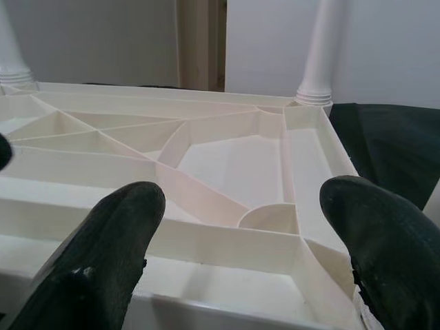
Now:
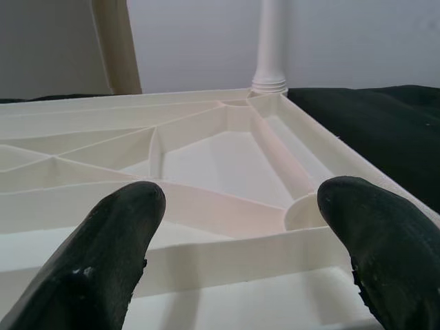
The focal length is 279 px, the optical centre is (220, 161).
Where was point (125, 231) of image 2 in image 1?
on the gripper
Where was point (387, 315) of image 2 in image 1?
on the gripper
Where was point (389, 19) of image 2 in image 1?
out of view
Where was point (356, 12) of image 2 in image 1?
out of view
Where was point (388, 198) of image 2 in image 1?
on the gripper
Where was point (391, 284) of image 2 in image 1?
on the gripper
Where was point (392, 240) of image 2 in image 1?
on the gripper
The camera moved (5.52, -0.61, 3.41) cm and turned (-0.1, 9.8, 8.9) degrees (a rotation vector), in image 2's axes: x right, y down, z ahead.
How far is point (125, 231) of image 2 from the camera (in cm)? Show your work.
Same point in image 1: it moves with the camera, so can't triangulate
Depth ≈ 7.0 cm
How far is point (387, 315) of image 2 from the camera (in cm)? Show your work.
Same point in image 1: it moves with the camera, so can't triangulate
Depth ≈ 6.8 cm
